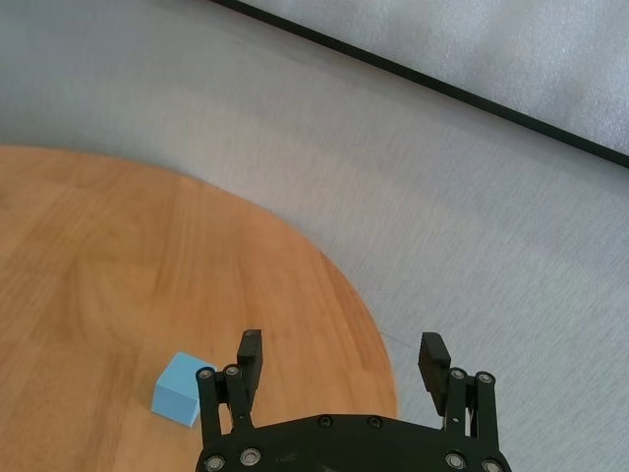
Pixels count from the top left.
Which of the surface at (73, 450) and the surface at (379, 16) is at the greater distance from the camera? Return JSON.
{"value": "surface at (379, 16)"}
From the camera's point of view, is the surface at (257, 294) or the surface at (447, 314) farther away? Return JSON.
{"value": "surface at (447, 314)"}
In this picture, how far from the camera is the surface at (382, 76), in mm? Return JSON.
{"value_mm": 471}
